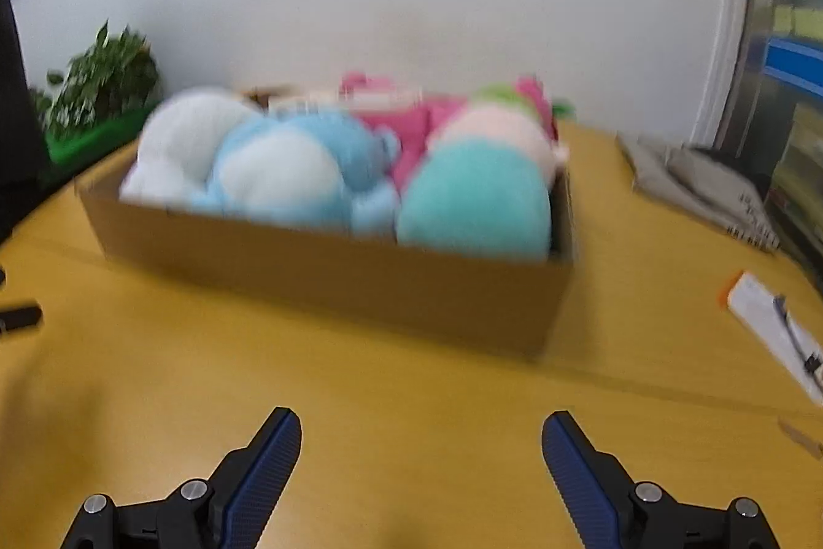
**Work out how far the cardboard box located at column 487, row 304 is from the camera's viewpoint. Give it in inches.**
8.4 inches

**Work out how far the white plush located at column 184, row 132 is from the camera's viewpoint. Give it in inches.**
10.1 inches

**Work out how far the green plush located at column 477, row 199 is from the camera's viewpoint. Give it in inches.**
7.2 inches

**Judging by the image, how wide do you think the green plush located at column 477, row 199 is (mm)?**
81 millimetres

